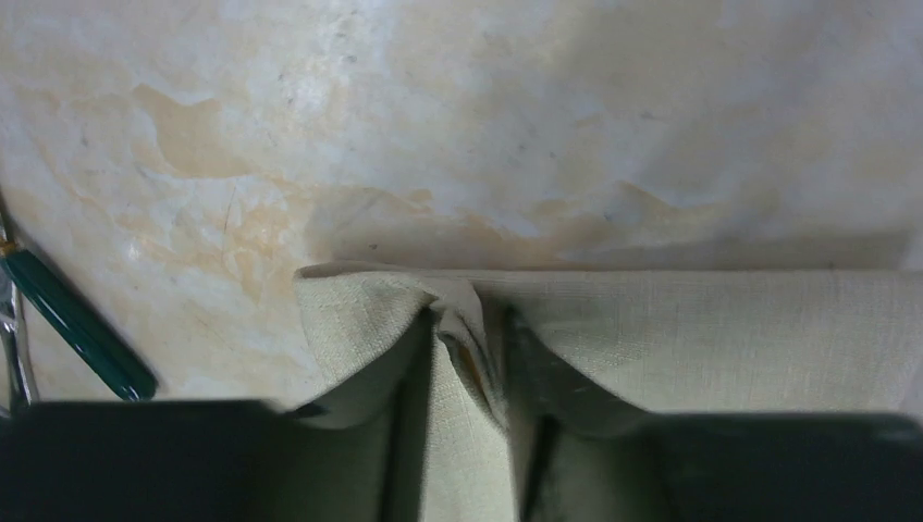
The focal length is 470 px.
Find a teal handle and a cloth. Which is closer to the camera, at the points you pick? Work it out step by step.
Teal handle: at (82, 326), depth ≈ 20.2 cm
Cloth: at (697, 342), depth ≈ 13.0 cm
Compare the depths: 13.0 < 20.2
Answer: cloth
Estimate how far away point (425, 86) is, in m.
0.125
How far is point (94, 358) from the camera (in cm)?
20.7
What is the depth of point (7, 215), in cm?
19.2
